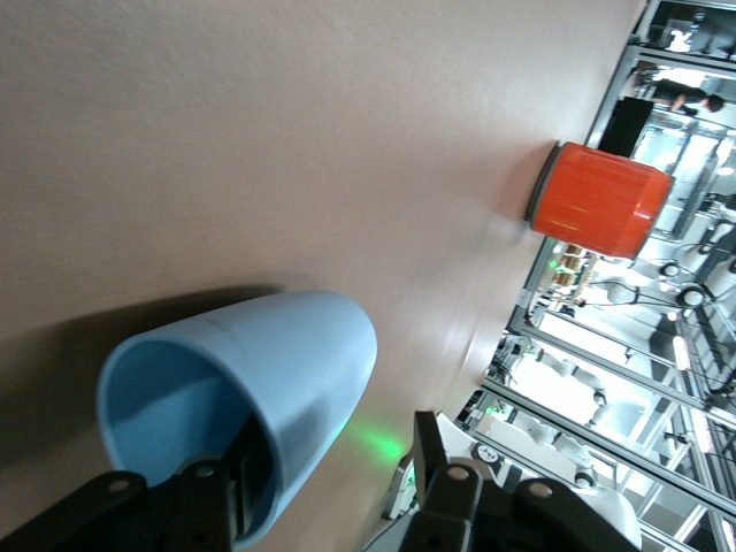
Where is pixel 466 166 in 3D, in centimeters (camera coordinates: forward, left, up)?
(41.0, -8.7, 10.6)

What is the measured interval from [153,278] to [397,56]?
0.551 ft

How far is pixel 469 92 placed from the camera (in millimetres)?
344

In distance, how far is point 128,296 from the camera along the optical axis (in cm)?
14.8

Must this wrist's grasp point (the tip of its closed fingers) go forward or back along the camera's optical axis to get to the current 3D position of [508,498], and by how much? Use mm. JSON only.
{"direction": "back", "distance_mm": 49}

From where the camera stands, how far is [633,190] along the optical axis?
0.69 metres

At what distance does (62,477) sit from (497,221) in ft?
1.94

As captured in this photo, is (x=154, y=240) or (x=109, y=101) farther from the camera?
(x=154, y=240)

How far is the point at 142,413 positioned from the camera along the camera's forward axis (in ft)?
0.50

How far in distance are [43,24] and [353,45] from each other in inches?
5.04

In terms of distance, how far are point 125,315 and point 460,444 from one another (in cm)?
73.2

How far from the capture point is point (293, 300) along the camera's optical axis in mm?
184

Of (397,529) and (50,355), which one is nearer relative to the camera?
(50,355)

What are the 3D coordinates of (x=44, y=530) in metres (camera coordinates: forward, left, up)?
(0.092, 0.068, -0.052)

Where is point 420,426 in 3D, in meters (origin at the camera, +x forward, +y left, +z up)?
(0.147, -0.016, -0.048)

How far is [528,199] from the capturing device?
0.80 meters

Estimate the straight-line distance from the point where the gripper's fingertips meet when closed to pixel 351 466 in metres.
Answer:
0.34

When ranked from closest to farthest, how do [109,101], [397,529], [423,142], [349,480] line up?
[109,101] < [423,142] < [349,480] < [397,529]

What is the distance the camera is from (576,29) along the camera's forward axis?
1.920 ft

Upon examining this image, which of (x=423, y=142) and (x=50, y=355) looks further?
(x=423, y=142)

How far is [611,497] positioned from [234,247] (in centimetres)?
86.8

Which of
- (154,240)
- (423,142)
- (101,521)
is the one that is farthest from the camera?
(423,142)

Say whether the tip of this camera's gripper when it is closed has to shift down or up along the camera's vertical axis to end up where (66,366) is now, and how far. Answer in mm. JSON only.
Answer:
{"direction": "up", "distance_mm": 36}

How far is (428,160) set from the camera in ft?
1.07

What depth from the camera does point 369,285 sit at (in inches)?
12.75

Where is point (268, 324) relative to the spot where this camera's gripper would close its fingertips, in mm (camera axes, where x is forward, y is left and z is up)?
(-12, 25, 47)

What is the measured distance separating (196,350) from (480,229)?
48.5 cm
